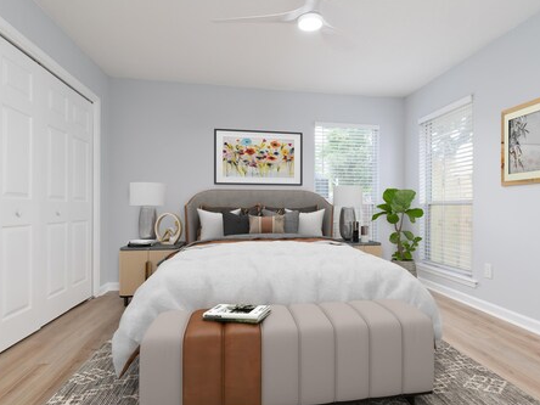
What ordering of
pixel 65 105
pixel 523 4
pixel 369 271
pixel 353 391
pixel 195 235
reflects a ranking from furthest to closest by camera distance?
pixel 195 235 > pixel 65 105 > pixel 523 4 > pixel 369 271 > pixel 353 391

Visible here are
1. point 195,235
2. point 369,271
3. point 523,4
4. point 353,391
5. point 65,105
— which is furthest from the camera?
point 195,235

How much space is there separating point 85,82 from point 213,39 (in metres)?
1.48

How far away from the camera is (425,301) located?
2.06 meters

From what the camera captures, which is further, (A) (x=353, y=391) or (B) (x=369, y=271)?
(B) (x=369, y=271)

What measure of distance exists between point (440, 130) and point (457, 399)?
130 inches

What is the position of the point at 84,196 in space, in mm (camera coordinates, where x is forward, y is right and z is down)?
(3908, -1948, -60)

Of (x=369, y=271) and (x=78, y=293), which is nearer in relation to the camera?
(x=369, y=271)

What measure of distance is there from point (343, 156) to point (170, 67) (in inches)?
96.5

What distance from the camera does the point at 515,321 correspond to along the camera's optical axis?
2.97 meters

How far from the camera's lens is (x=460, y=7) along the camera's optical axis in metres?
2.75

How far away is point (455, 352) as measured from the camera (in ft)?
7.78

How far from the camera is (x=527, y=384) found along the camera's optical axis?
6.28ft

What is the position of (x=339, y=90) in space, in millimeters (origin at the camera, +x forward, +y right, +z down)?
(4758, 957, -1506)

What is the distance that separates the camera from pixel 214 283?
2045 mm

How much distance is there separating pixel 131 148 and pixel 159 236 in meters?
1.15

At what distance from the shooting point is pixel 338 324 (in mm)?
1643

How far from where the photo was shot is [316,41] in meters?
3.38

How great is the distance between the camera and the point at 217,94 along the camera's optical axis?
4.70 metres

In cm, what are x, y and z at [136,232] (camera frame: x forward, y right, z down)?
(459, -166, 39)

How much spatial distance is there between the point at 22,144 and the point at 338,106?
3.62 meters

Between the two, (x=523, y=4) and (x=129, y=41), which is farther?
(x=129, y=41)

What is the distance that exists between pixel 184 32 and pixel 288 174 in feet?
6.98
